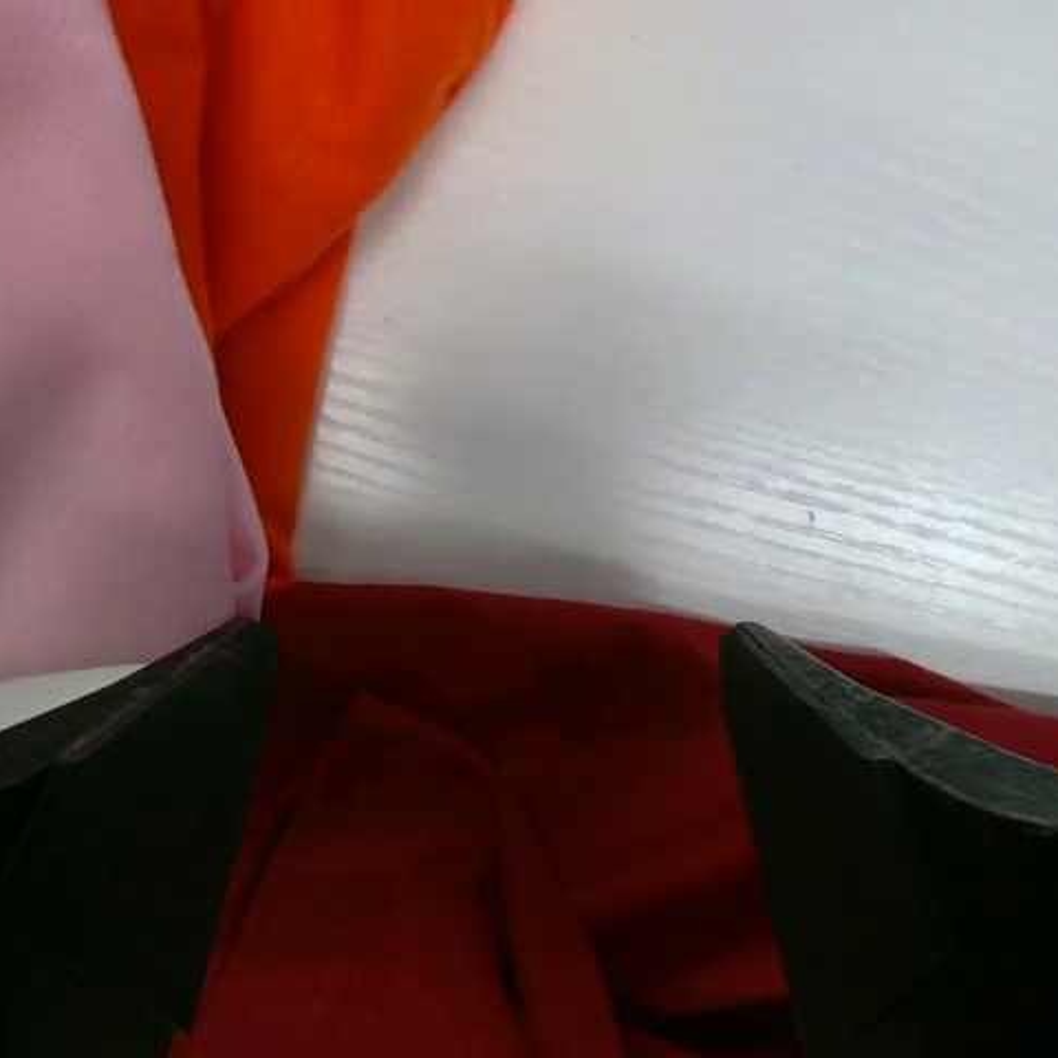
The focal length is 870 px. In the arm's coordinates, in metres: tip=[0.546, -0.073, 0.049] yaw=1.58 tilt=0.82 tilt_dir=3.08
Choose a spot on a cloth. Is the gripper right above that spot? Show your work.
Cloth: pixel (36, 494)
Where the gripper would land: (494, 621)
Offset right in the image ≈ -0.065 m
Offset up in the image ≈ 0.025 m
Image right, in the arm's axes = (cos(yaw), sin(yaw)) = (cos(1.58), sin(1.58)) = (-0.009, 1.000)
Image up, in the arm's axes = (-sin(yaw), cos(yaw)) = (-1.000, -0.009)
Move = offset right × image right + offset up × image up = -0.065 × (-0.009, 1.000) + 0.025 × (-1.000, -0.009) = (-0.024, -0.065) m
Goal = tip + move = (0.546, -0.073) + (-0.024, -0.065) = (0.522, -0.138) m
Distance to move = √((-0.024)² + (-0.065)²) = 0.069 m
Lined up (within 0.02 m)? 0.069 ≥ 0.02, so no
